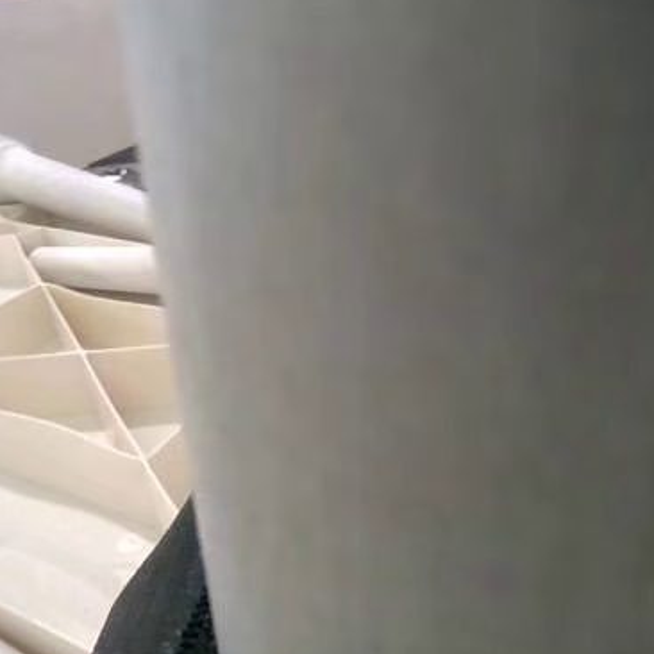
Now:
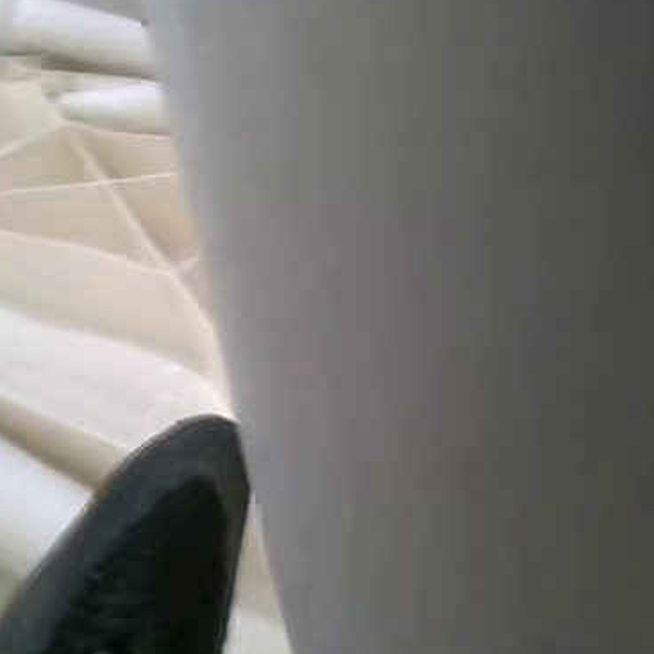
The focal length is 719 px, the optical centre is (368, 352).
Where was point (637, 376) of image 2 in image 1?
out of view
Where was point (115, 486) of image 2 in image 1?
on the gripper
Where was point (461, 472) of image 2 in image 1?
out of view
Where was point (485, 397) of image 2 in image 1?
out of view
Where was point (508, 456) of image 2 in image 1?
out of view
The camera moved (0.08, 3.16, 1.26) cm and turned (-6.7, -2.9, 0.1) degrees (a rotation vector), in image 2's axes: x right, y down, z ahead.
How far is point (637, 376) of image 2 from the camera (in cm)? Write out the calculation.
Same point in image 1: out of view, so can't triangulate
Depth ≈ 4.8 cm
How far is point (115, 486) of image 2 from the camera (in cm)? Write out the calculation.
Same point in image 1: it moves with the camera, so can't triangulate
Depth ≈ 7.3 cm
